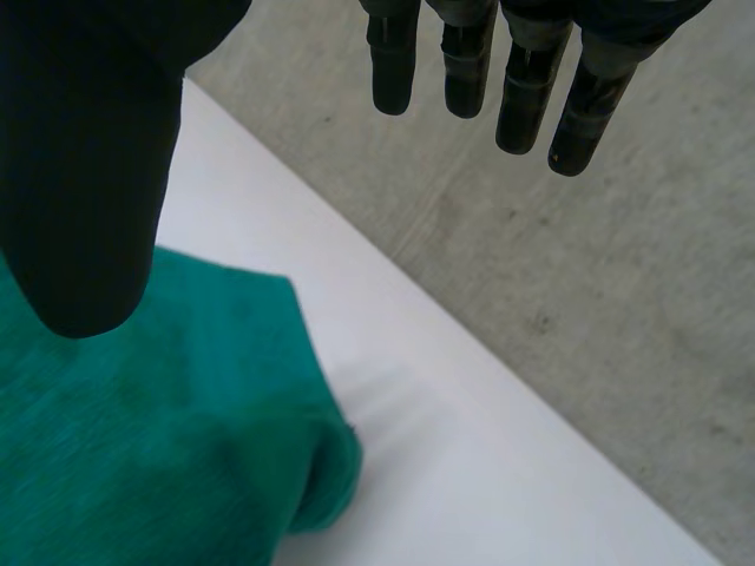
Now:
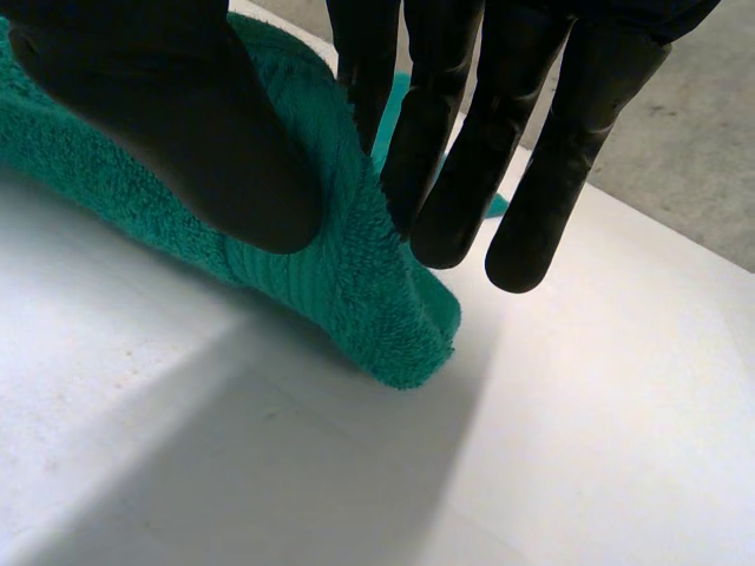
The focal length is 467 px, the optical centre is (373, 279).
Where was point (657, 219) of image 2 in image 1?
[709, 549]
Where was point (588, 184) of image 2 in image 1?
[630, 482]
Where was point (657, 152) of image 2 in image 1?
[716, 475]
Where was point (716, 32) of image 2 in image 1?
out of view
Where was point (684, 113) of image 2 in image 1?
[752, 446]
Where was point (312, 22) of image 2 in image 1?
[375, 235]
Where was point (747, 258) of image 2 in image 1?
out of view
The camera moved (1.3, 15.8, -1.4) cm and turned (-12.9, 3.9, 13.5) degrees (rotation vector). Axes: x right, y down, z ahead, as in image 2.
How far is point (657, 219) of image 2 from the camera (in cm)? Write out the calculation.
Same point in image 1: (709, 549)
Lens distortion: small
Corrected for the turn = (709, 549) rotated by (12.9, -3.9, -13.5) degrees = (675, 346)
Shift in y = 346 - 219 = 127 px
Pixels from centre = 346 - 279 = 67 px
Depth = (focal length · move down - pixels from centre · move ahead) / shift = (467 · 15.8 - 67 · (-1.4)) / 127 = (7378.6 - (-93.8)) / 127 = 7472.4 / 127 = 58.8 cm
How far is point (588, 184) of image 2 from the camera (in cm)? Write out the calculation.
Same point in image 1: (630, 482)
Lens distortion: small
Corrected for the turn = (630, 482) rotated by (12.9, -3.9, -13.5) degrees = (603, 308)
Shift in y = 308 - 184 = 124 px
Pixels from centre = 308 - 279 = 29 px
Depth = (focal length · move down - pixels from centre · move ahead) / shift = (467 · 15.8 - 29 · (-1.4)) / 124 = (7378.6 - (-40.6)) / 124 = 7419.2 / 124 = 59.8 cm
